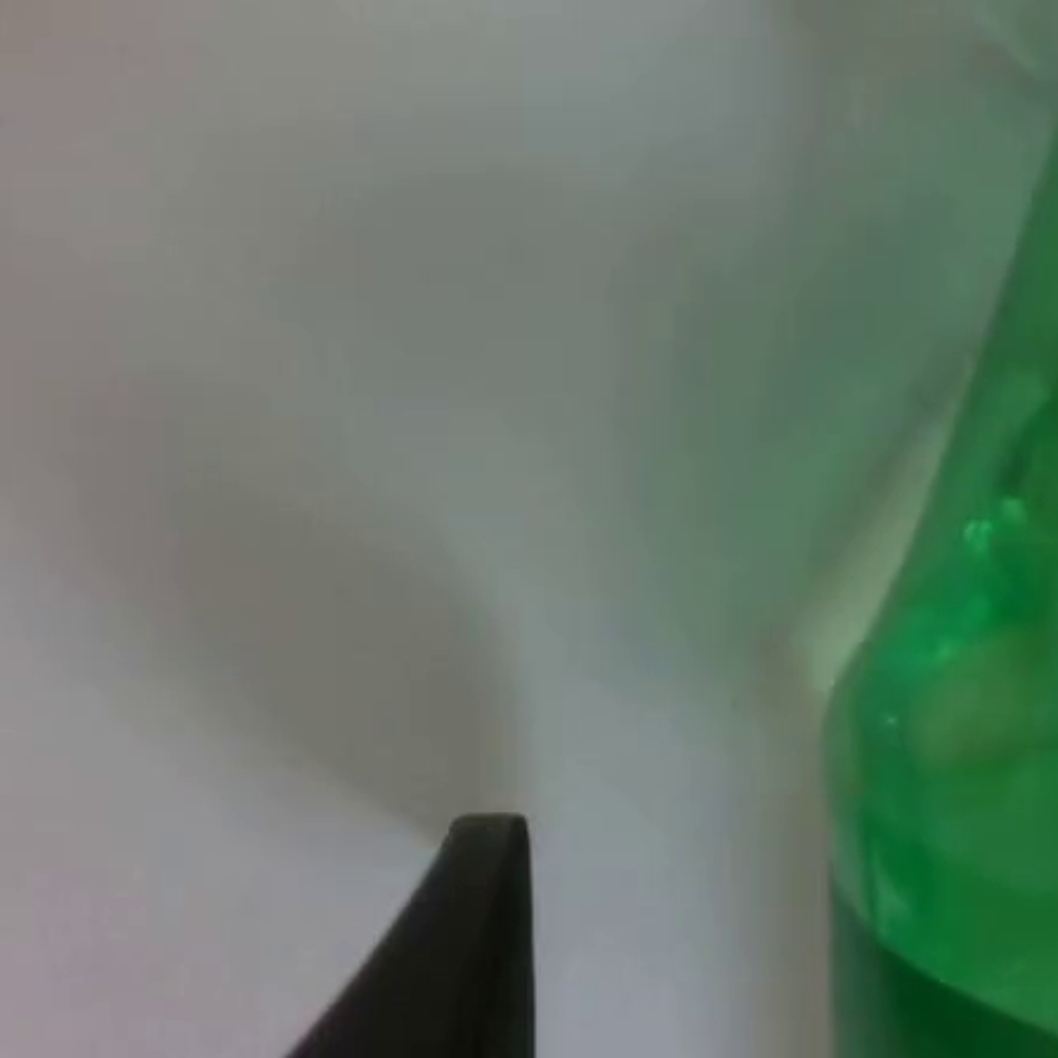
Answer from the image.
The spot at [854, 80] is 0 millimeters above the work surface.
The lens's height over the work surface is 130 millimeters.
